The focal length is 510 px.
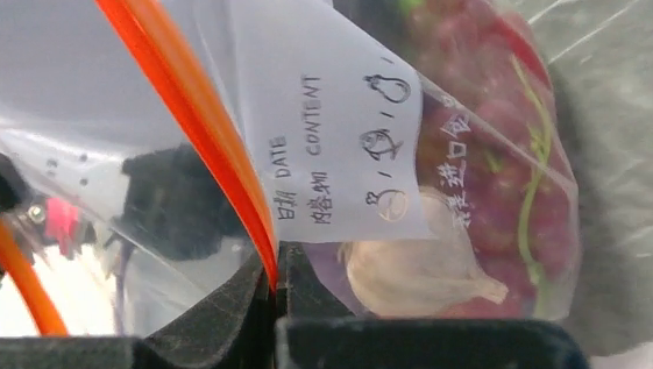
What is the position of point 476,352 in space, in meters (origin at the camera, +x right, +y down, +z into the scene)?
(0.010, 0.011, 0.034)

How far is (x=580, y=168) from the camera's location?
10.31 inches

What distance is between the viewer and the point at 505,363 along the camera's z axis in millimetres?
33

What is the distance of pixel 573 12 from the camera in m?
0.28

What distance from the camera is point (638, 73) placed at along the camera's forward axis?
0.24m

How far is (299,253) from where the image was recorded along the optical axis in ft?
0.42

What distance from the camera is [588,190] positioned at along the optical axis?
0.842 feet

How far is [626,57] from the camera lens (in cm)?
25.0

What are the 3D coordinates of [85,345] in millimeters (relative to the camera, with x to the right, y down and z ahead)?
(-16, 11, 33)

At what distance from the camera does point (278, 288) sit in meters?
0.10

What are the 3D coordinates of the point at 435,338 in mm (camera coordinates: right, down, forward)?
(7, 10, 33)

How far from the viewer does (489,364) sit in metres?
0.03
